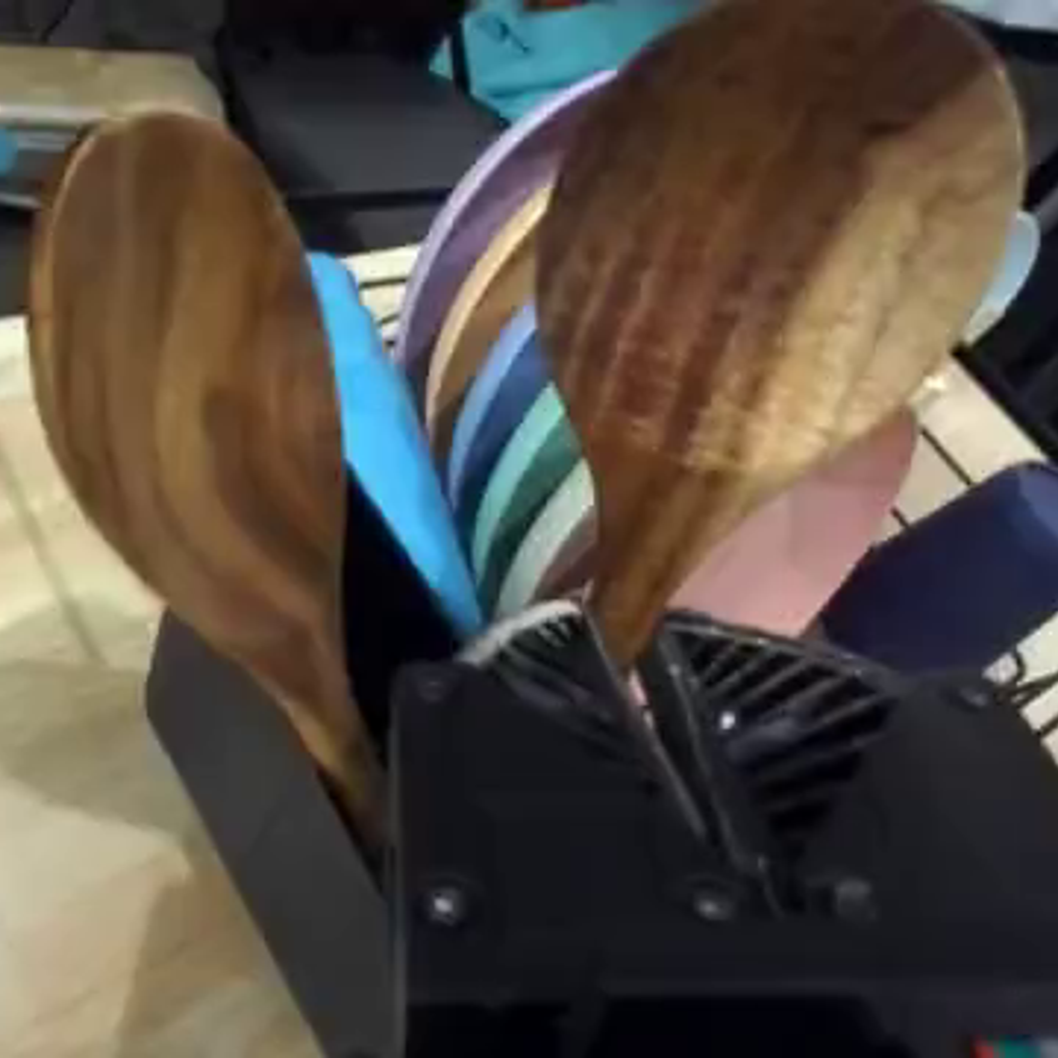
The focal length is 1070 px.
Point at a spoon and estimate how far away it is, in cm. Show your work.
Position in the image: (789, 186)
Edge pixels: (582, 121), (871, 427)
Apparent size = √((871 - 582)² + (427 - 121)²) = 421 px
Real size ≈ 6.5 cm
Distance from the camera = focal length · real size / apparent size = 1070 · 6.5 / 421 = 16.5 cm
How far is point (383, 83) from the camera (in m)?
1.487
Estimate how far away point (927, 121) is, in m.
0.151
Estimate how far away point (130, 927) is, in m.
0.320
